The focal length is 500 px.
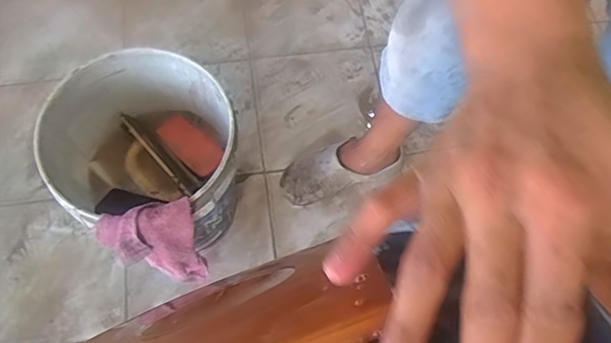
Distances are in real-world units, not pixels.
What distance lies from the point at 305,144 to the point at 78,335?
62.0 cm

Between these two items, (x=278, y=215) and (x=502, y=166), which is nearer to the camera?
(x=502, y=166)

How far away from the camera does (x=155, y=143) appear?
0.951 meters

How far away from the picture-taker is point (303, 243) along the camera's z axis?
1.077 m

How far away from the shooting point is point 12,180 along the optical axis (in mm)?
1152

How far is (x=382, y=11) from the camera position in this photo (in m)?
1.342

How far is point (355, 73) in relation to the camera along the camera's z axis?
48.81 inches

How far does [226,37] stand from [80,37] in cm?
40.6

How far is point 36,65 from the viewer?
4.193 ft

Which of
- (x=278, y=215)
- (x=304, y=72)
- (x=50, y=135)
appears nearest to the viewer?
(x=50, y=135)

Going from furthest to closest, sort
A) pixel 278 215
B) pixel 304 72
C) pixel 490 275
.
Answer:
pixel 304 72 > pixel 278 215 > pixel 490 275

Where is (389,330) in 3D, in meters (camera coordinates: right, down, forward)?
(0.034, 0.064, 0.204)

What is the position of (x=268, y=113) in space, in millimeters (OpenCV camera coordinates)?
(-88, -137, 1190)

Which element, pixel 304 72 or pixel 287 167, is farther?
pixel 304 72

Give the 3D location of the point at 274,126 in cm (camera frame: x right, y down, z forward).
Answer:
(-7.3, -10.6, 117.7)

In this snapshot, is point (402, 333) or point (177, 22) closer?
point (402, 333)

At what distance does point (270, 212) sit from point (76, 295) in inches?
16.99

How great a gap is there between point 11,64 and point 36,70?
0.073 metres

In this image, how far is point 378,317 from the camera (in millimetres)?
221

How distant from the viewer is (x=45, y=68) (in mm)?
1277

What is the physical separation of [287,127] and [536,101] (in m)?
0.982

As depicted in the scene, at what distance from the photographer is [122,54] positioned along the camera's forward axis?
0.848 meters

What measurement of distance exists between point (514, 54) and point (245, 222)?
0.897 m
